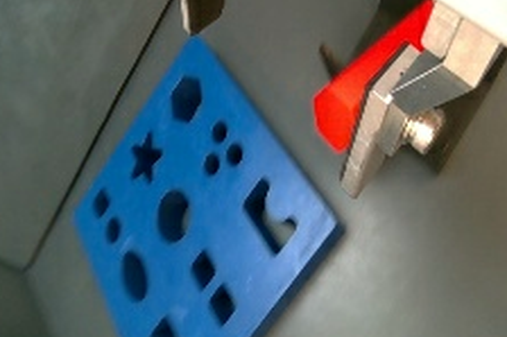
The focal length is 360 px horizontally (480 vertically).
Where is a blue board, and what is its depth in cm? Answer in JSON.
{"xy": [198, 225], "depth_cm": 36.0}
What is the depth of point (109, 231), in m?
0.411
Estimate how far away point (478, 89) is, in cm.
31.6
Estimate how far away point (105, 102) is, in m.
0.496
